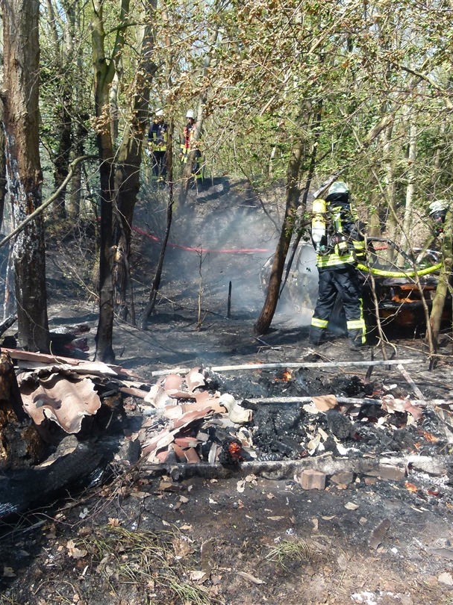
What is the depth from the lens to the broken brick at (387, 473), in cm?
450.0
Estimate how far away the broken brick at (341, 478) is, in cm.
444.5
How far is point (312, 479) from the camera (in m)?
4.363
